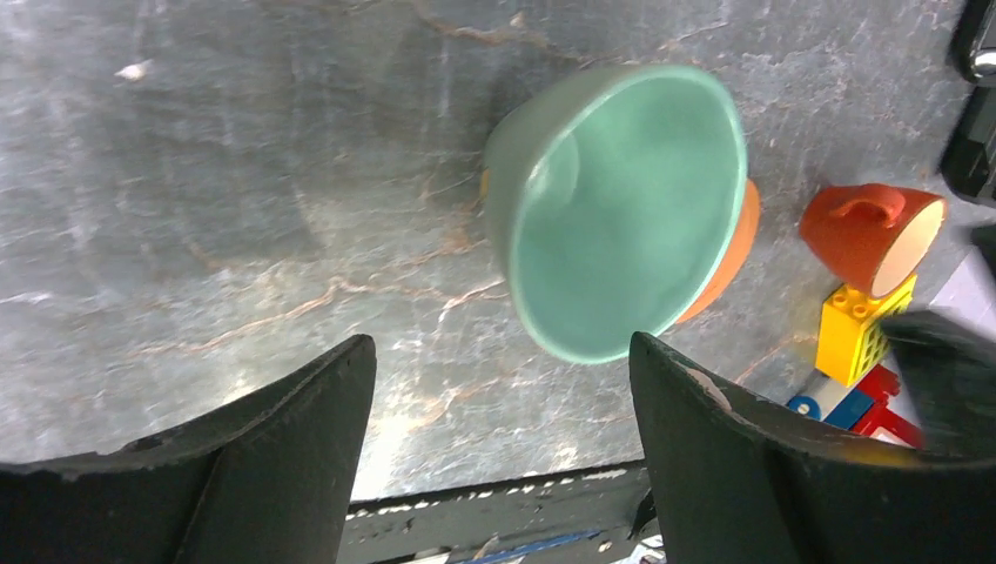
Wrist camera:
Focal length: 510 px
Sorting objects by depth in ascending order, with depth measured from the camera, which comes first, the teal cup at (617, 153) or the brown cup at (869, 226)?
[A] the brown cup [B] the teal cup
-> B
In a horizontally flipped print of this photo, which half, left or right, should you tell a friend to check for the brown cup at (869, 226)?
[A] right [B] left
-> B
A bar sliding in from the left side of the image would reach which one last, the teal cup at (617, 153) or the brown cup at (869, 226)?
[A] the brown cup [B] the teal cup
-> A
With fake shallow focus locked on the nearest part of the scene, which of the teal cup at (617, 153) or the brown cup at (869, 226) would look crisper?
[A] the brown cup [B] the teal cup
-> B
